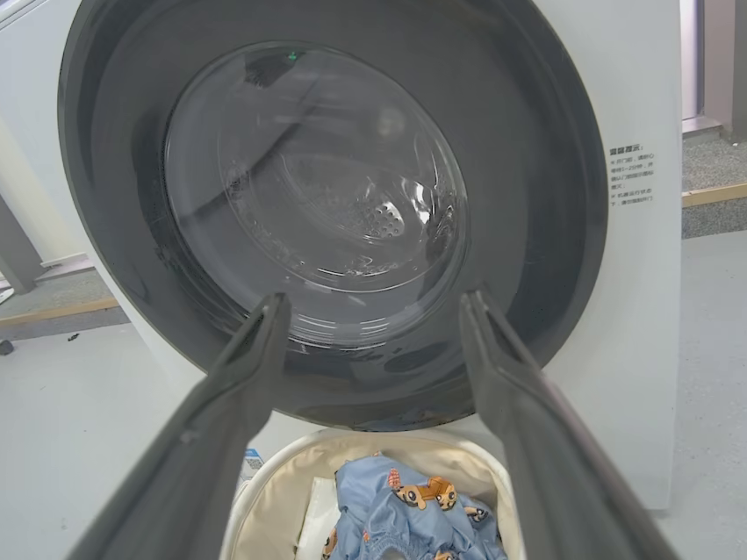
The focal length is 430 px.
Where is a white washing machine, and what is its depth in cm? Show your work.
Pixel: (351, 113)
Edges: (65, 218), (679, 218)
Apparent size = 679 − 65 = 614 px
Physical size ≈ 59.5 cm
Depth = focal length × physical size / apparent size = 430 × 59.5 / 614 = 41.7 cm
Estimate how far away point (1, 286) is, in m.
1.897
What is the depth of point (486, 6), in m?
0.261
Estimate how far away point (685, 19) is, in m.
1.078
